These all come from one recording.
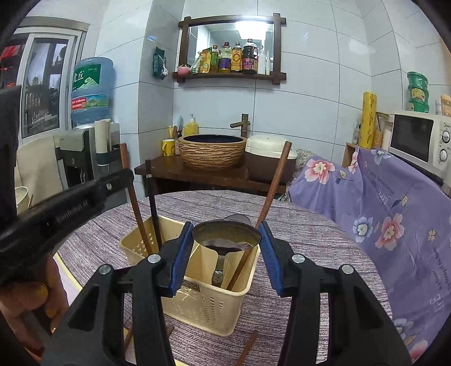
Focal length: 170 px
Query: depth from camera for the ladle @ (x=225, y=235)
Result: 4.1 inches
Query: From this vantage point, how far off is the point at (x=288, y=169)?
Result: 27.8 inches
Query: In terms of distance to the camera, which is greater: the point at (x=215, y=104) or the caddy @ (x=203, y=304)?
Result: The point at (x=215, y=104)
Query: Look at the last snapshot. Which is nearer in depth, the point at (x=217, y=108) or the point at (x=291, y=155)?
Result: The point at (x=291, y=155)
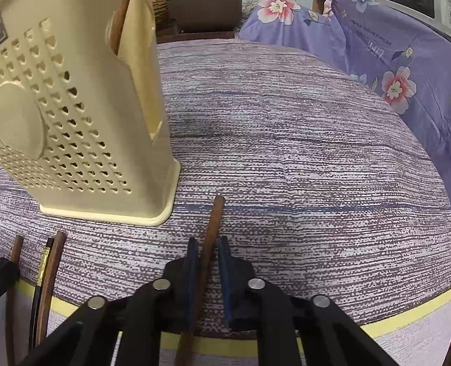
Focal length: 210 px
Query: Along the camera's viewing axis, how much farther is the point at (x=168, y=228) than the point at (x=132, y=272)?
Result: 0.8 inches
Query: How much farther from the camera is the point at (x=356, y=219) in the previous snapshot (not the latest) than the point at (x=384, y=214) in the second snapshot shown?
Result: 21.3 inches
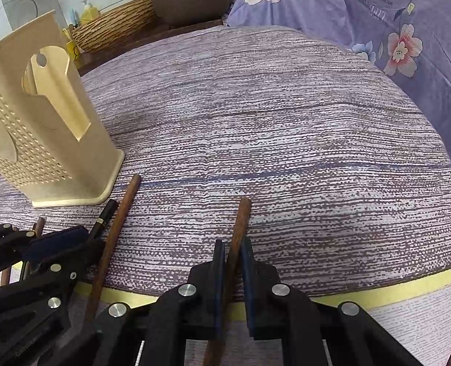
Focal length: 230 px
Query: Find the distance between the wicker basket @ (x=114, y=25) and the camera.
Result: 21.7 inches
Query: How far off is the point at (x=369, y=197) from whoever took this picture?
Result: 5.0 inches
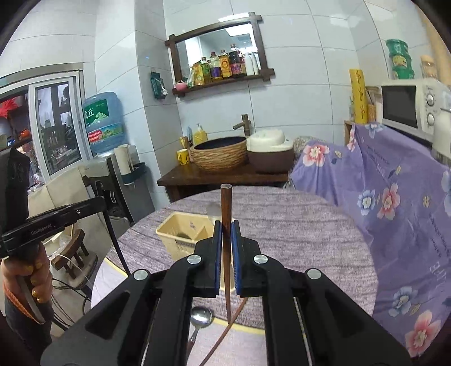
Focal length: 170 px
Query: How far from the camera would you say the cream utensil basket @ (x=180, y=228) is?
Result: 14.3 inches
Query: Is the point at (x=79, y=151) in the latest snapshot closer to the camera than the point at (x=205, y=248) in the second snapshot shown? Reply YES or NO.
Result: NO
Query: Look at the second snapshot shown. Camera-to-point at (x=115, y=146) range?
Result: 3.2 inches
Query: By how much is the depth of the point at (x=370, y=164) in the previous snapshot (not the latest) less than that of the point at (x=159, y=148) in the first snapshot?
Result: 37.9 inches
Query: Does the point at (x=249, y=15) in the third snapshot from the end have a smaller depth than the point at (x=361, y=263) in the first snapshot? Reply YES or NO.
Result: NO
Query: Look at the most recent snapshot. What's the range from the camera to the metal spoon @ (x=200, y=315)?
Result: 9.8 inches
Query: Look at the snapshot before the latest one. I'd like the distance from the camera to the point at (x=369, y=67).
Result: 9.0 inches
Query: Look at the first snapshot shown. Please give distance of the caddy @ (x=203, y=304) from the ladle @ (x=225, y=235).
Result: 4.1 inches
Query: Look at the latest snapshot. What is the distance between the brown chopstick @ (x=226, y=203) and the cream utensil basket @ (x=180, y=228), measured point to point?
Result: 11.1 inches
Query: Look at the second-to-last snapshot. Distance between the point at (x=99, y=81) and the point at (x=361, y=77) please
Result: 18.3 inches
